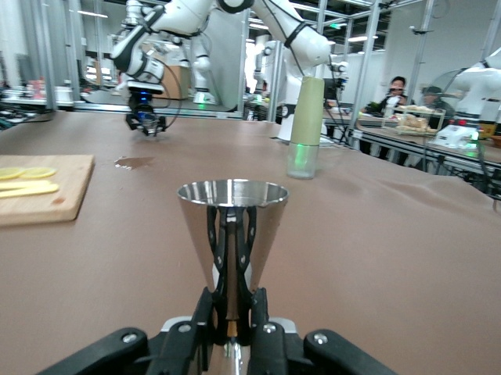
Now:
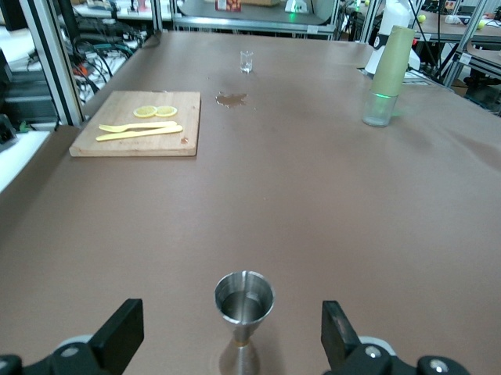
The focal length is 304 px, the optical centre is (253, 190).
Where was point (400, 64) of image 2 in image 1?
[316, 113]
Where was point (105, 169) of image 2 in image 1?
out of view
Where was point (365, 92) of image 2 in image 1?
[283, 153]
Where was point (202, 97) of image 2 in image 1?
[96, 160]
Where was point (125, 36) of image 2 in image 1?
[6, 112]
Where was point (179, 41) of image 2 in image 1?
[77, 118]
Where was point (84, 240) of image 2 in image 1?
out of view
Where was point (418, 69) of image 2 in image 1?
[325, 135]
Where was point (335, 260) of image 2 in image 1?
hidden
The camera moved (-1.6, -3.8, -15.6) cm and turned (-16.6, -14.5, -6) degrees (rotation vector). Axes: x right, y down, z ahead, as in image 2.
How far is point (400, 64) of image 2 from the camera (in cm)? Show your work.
In image 1: (316, 113)
Lens distortion: small
With the camera's turn undone = (316, 113) rotated by (16.6, 14.5, 6) degrees = (434, 8)
Disparity in y = 8 - 64 = -56 px
Pixels from centre = 8 - 190 = -182 px
Depth = (focal length * move down - pixels from centre * move ahead) / disparity = (304 * (-3.8) - (-182) * (-15.6)) / (-56) = (-1155.2 - 2839.2) / (-56) = -3994.4 / (-56) = 71.3 cm
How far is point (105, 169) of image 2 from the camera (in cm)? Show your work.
In image 1: out of view, so can't triangulate
Depth ~ 56.1 cm
